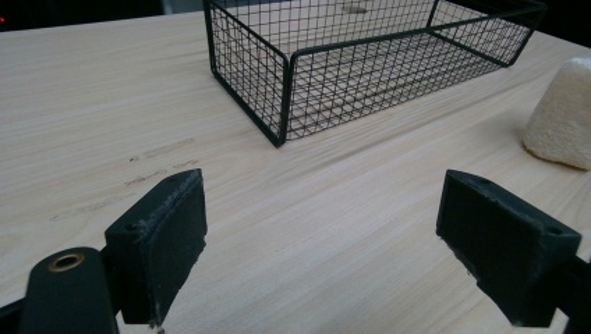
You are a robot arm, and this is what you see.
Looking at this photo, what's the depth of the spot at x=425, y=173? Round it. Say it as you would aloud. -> Ten inches.
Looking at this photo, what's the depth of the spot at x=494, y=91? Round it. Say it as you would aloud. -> Fourteen inches.
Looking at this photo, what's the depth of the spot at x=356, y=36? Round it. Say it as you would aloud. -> Eighteen inches.
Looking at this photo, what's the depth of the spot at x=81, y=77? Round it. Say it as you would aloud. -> Thirteen inches.
